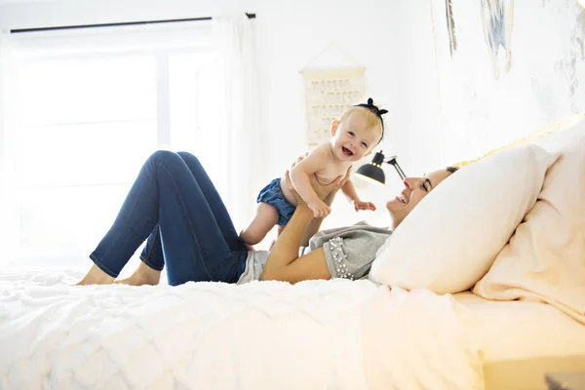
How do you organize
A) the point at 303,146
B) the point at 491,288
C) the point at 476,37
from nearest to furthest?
the point at 491,288, the point at 476,37, the point at 303,146

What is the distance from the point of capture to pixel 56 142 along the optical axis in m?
4.06

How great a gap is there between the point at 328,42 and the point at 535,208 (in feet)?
9.94

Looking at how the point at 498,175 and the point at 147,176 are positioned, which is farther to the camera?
the point at 147,176

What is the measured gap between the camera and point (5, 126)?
12.7 feet

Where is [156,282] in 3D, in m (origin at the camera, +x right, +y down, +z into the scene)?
(-0.48, 0.31, 1.63)

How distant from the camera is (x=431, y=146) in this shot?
3029 mm

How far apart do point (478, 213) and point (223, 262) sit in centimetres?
80

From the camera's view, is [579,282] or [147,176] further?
[147,176]

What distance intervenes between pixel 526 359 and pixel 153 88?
3.81 metres

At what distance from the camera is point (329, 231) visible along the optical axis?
1.50m

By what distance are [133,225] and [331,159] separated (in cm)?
84

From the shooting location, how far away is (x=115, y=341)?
32.7 inches

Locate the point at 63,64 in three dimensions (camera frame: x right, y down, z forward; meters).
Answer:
(-2.01, -1.14, 4.05)

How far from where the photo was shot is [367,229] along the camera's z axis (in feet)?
4.90

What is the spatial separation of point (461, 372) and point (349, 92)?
10.3 ft

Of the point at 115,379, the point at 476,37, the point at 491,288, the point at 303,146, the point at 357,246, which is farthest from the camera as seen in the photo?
the point at 303,146

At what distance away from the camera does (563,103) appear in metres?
1.43

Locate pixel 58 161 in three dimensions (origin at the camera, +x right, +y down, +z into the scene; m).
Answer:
(-2.05, -0.29, 4.04)

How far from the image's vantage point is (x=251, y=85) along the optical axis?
370 cm

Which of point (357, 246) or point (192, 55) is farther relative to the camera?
point (192, 55)

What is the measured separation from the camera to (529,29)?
1581mm

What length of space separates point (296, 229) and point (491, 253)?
0.58 meters
